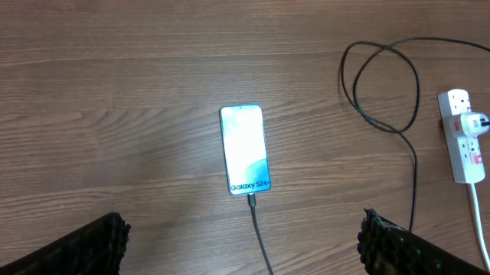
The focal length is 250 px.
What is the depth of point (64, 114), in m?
0.392
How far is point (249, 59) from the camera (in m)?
0.472
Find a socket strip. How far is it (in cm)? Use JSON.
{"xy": [463, 146], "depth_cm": 53.3}
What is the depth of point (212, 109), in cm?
44.5
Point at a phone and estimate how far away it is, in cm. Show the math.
Location: (242, 121)
Edges: (239, 104), (250, 192)
Apparent span = √((250 − 239)² + (192 − 104)²) = 89 px
Physical span ≈ 15.7 cm
Depth = focal length × physical span / apparent span = 250 × 15.7 / 89 = 44.1 cm
